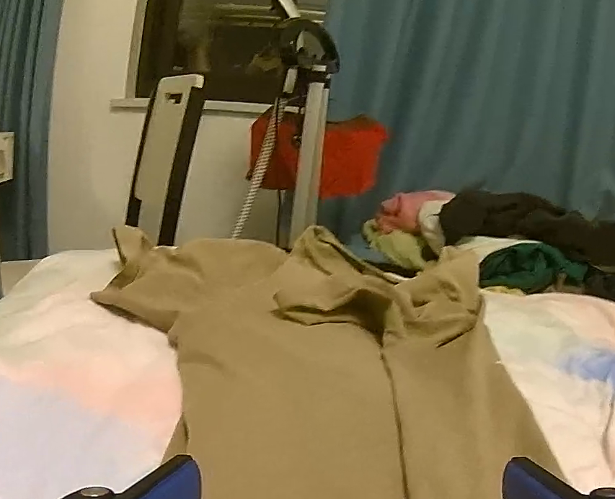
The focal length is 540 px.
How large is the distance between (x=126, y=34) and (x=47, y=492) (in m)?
1.936

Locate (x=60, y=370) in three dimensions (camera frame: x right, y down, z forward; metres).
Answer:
(-0.222, 0.099, 0.429)

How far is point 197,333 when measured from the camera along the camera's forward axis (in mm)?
513

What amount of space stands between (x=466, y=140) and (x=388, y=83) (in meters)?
0.319

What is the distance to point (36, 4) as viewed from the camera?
1744 mm

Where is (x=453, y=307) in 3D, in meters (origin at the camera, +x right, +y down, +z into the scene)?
(0.172, 0.067, 0.613)

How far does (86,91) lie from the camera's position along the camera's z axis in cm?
191.0

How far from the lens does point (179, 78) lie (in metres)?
1.463

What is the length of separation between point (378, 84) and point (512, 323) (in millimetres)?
1238

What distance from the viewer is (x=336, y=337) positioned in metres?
0.541

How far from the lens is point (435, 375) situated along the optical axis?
48.2cm

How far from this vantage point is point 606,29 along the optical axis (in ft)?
5.001

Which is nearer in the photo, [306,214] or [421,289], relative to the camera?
[421,289]

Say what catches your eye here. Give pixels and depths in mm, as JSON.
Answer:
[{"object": "tan shirt", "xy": [291, 381], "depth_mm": 451}]

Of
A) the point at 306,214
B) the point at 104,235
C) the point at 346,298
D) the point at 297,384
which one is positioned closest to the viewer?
the point at 297,384

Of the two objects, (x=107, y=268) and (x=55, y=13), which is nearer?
(x=107, y=268)

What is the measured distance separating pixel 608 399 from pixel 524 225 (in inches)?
38.41

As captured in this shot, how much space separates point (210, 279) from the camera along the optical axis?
64.5cm
